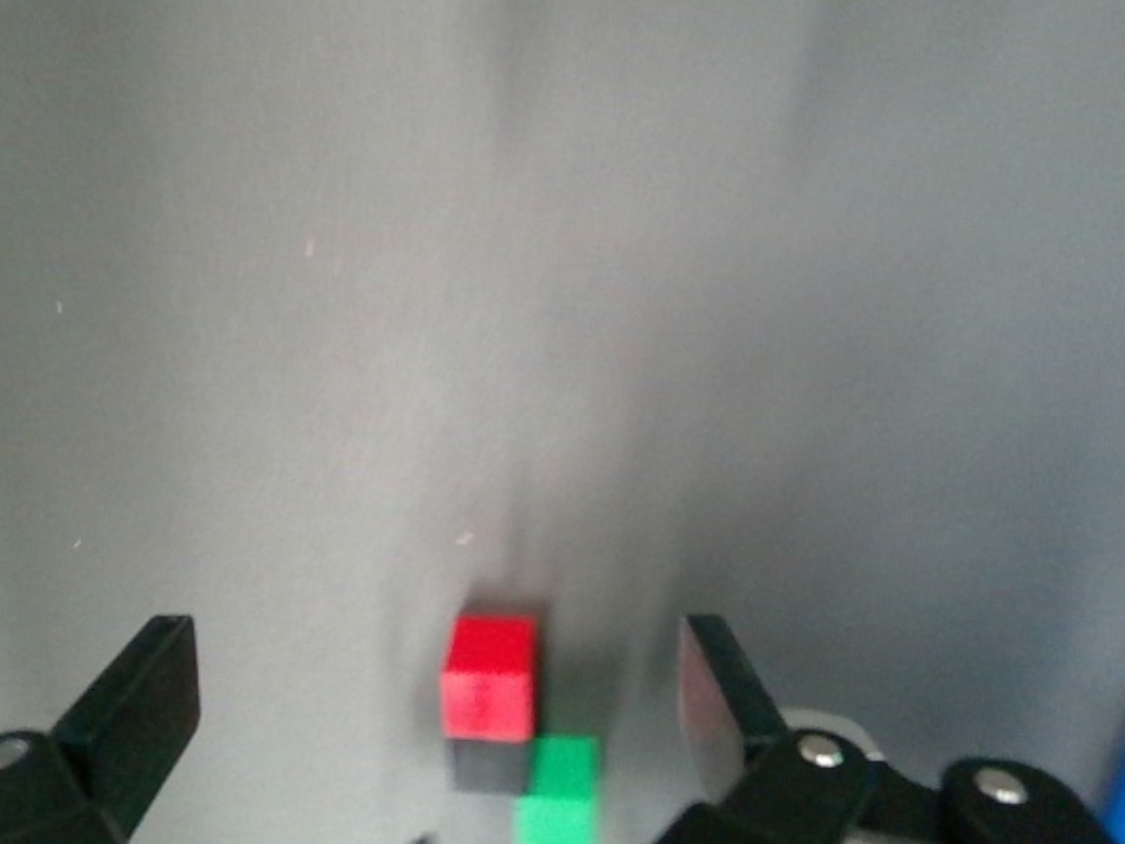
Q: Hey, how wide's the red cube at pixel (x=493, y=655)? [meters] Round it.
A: Looks like 0.04 m.
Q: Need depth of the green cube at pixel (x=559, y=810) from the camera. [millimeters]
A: 352 mm or so.
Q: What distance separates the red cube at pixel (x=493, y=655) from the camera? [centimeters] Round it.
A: Roughly 34 cm from the viewpoint.
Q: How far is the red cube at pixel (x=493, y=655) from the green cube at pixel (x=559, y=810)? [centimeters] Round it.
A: Somewhere around 8 cm.
